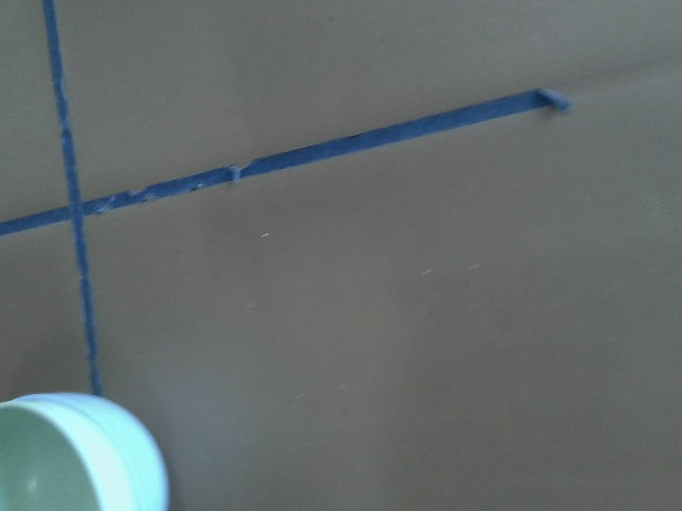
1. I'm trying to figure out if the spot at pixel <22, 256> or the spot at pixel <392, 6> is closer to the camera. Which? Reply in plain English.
The spot at pixel <392, 6>, I think.
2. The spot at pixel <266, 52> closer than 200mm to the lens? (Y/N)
N
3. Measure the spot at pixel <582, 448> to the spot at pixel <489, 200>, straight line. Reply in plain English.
Approximately 136mm.
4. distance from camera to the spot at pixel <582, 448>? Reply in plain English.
Looks like 262mm.
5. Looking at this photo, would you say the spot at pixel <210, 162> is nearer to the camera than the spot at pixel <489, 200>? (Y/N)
N
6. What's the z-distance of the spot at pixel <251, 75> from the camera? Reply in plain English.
Approximately 312mm.
